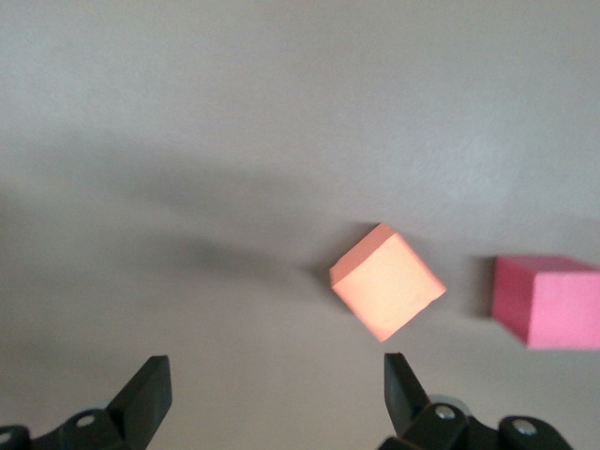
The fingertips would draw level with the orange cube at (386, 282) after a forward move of one hundred four millimetres.
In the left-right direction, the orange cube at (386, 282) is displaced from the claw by seventy-four millimetres right.
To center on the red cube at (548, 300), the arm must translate right.
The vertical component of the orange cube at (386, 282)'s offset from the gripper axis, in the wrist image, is six millimetres up.
